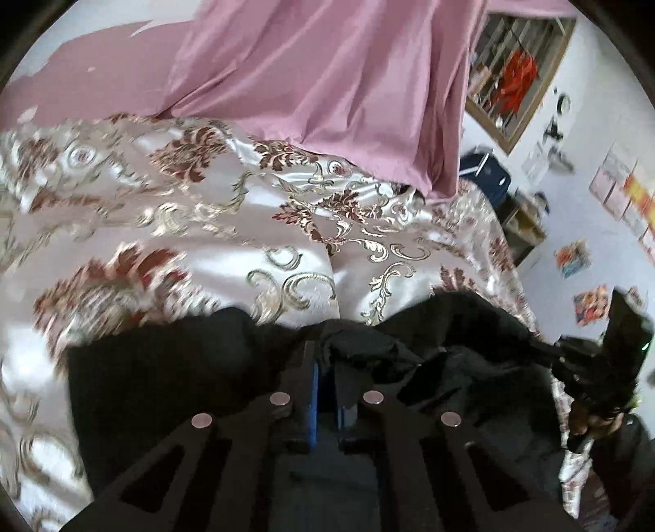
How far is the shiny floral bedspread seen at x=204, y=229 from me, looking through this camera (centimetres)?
around 24.3 cm

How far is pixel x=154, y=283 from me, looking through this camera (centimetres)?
around 16.9 cm

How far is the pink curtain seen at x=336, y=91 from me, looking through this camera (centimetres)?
around 63.3 cm

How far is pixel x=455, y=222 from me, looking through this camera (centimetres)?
around 86.7 cm

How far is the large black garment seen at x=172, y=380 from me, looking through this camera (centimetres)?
around 11.2 cm

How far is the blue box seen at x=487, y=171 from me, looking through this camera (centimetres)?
around 96.5 cm

